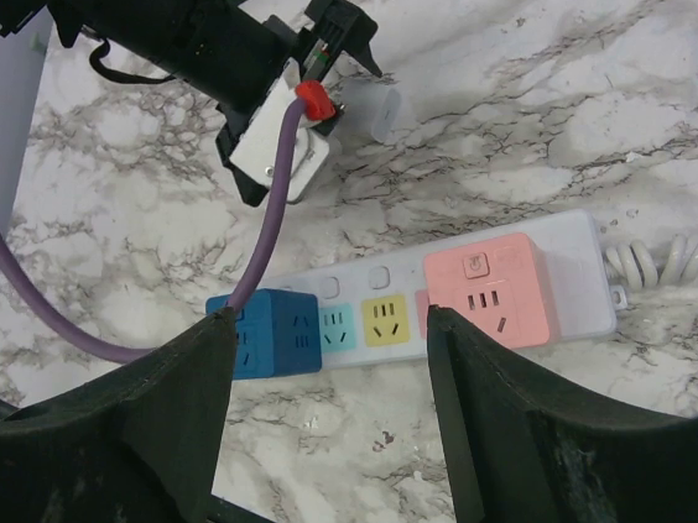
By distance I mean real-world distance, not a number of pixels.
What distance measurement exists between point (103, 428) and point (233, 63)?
0.265m

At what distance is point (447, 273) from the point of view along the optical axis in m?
0.267

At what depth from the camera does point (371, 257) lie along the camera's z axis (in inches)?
14.13

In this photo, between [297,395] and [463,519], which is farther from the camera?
[297,395]

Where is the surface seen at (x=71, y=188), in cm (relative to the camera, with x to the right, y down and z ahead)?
(-34.6, -9.1, 60.2)

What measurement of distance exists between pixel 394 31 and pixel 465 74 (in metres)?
0.082

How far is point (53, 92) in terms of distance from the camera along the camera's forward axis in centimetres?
65.4

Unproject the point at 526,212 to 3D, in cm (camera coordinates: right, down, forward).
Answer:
(12.5, -3.5, 34.0)

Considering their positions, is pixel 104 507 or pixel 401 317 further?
pixel 401 317

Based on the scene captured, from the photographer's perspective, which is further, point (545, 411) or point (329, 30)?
point (329, 30)

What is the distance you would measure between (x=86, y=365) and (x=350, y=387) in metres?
0.335

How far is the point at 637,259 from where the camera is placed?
28.0 cm

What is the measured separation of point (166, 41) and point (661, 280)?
1.036ft

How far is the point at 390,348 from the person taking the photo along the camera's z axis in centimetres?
34.2

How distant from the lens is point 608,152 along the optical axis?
0.320m

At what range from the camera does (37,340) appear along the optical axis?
1.941 ft

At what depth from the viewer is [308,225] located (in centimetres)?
42.5

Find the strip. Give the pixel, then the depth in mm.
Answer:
[578,255], 292 mm
